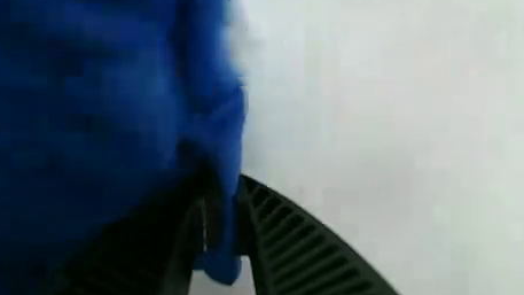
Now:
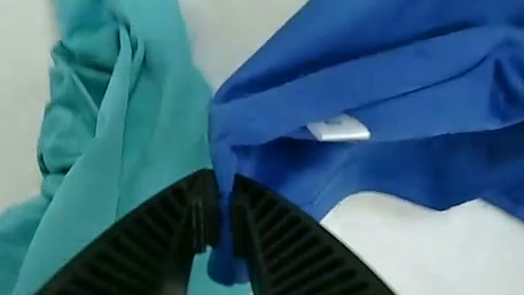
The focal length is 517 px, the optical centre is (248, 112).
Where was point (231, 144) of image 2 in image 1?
moved
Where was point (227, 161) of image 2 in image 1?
moved
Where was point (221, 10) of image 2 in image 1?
out of view
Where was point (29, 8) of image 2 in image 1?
out of view
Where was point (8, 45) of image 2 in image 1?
out of view
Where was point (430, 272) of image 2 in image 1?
out of view
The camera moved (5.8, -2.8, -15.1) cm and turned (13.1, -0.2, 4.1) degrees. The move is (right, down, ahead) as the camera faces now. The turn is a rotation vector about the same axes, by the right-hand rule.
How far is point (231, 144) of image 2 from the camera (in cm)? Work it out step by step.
In image 1: it moved, so can't triangulate
Depth ≈ 13.8 cm
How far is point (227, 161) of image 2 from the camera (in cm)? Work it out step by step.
In image 1: it moved, so can't triangulate
Depth ≈ 13.6 cm
